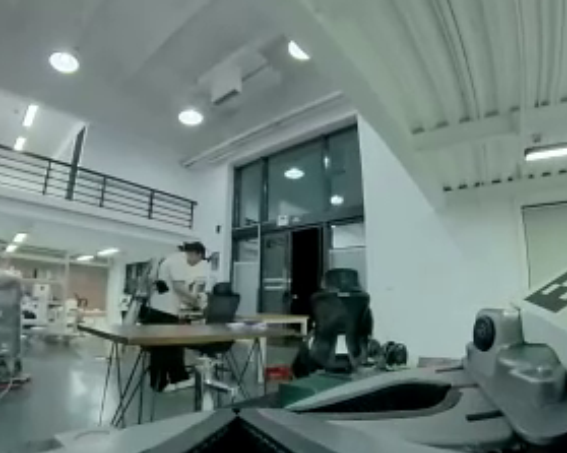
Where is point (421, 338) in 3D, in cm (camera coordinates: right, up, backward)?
(199.9, -153.1, -408.0)

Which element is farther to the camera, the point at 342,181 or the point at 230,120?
the point at 230,120

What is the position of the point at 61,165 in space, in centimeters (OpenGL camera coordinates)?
(-441.6, 135.8, -516.5)

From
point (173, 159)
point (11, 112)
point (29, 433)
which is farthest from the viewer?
point (173, 159)

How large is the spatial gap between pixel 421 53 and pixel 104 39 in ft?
16.458

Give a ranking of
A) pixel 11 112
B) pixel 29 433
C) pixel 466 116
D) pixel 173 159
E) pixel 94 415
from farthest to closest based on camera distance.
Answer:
pixel 173 159
pixel 11 112
pixel 466 116
pixel 94 415
pixel 29 433

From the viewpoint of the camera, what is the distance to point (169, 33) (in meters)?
4.478

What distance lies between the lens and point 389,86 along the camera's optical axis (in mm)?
2239

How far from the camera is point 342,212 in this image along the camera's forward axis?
17.902 feet

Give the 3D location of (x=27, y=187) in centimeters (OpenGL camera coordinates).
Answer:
(-481.5, 87.1, -458.3)

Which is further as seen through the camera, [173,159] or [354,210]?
[173,159]

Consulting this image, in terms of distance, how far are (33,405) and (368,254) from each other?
4583 millimetres

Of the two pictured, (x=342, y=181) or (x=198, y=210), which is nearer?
(x=342, y=181)

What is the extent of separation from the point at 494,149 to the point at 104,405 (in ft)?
14.761

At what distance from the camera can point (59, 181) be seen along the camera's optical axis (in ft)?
16.659

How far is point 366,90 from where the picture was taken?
2.008 meters

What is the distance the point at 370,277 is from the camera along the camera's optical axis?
466.7 cm

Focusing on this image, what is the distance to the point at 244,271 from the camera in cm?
655.0

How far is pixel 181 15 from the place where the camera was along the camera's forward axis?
4.199m

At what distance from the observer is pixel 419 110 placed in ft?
8.359

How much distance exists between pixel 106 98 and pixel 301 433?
7241 mm

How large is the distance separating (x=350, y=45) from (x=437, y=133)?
1472 millimetres

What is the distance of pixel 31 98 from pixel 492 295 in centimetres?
880.3
